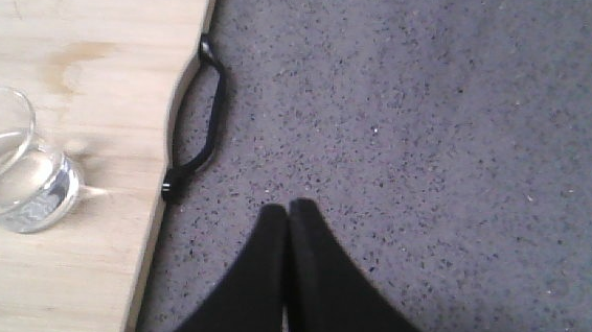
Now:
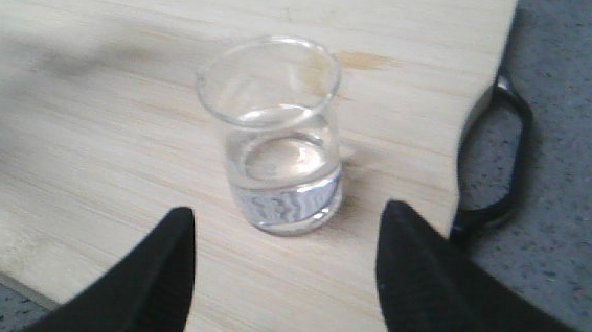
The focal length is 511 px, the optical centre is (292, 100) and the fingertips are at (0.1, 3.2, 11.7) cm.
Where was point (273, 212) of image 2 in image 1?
[24, 220]
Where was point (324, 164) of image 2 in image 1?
[55, 171]
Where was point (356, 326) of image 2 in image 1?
[96, 281]
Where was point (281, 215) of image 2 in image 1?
[31, 219]
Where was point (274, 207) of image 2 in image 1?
[23, 217]
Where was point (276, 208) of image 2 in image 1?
[25, 216]
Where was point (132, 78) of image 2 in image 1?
out of view
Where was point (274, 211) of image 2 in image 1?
[24, 219]
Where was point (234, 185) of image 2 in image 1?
out of view
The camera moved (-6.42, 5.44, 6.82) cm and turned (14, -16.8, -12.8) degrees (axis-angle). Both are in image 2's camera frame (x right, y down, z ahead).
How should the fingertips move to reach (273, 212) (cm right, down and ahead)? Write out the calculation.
Same point in image 1: (24, 220)
Lens distortion: small
With the camera's turn undone = (24, 220) rotated by (-14, 16.8, 12.8) degrees = (149, 294)
Disparity in x = 149 − 273 = -124 px
Pixels from centre = 149 − 292 = -143 px
Depth = (focal length × move right − pixels from centre × move ahead) / disparity = (511 × (-6.42) − (-143) × 6.82) / (-124) = (-3280.62 − (-975.26)) / (-124) = -2305.36 / (-124) = 18.6 cm
Right of the camera = (x − centre x) × depth / focal length = (273 − 292) × 18.6 / 511 = -0.7 cm
Down from the camera = (y − centre y) × depth / focal length = (212 − 100) × 18.6 / 511 = 4.1 cm
Offset = (right, down, depth) − fingertips = (-0.7, 4.1, 18.6) − (0.1, 3.2, 11.7) = (-0.8, 0.9, 6.9) cm
Between the fingers? no
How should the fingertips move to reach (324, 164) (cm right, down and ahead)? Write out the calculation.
Same point in image 1: (55, 171)
Lens distortion: small
With the camera's turn undone = (55, 171) rotated by (-14, 16.8, 12.8) degrees = (189, 255)
Disparity in x = 189 − 324 = -135 px
Pixels from centre = 189 − 292 = -103 px
Depth = (focal length × move right − pixels from centre × move ahead) / disparity = (511 × (-6.42) − (-103) × 6.82) / (-135) = (-3280.62 − (-702.46)) / (-135) = -2578.16 / (-135) = 19.1 cm
Right of the camera = (x − centre x) × depth / focal length = (324 − 292) × 19.1 / 511 = 1.2 cm
Down from the camera = (y − centre y) × depth / focal length = (164 − 100) × 19.1 / 511 = 2.4 cm
Offset = (right, down, depth) − fingertips = (1.2, 2.4, 19.1) − (0.1, 3.2, 11.7) = (1.1, -0.8, 7.4) cm
Between the fingers? no
